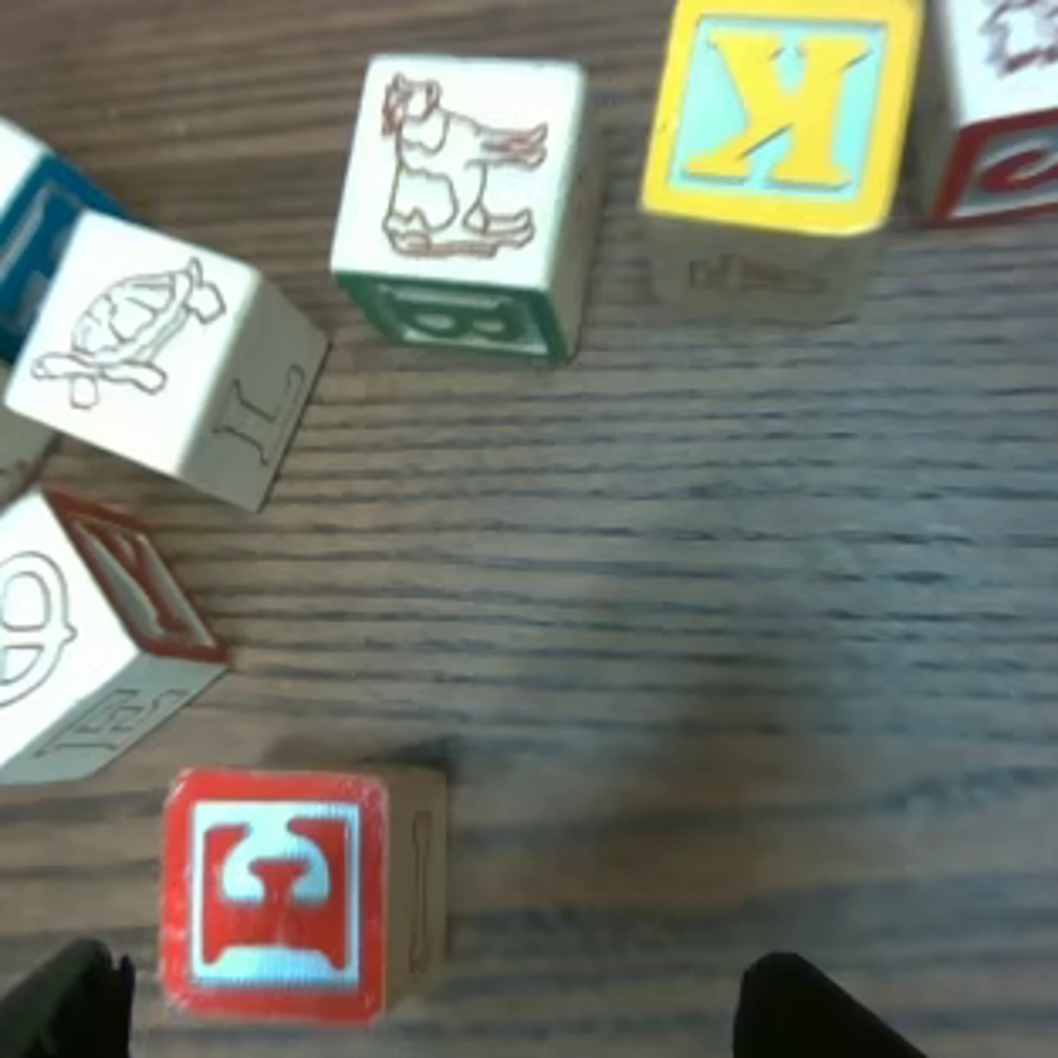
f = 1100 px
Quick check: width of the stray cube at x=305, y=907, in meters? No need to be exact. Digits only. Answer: 0.04
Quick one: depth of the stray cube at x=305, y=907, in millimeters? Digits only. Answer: 133
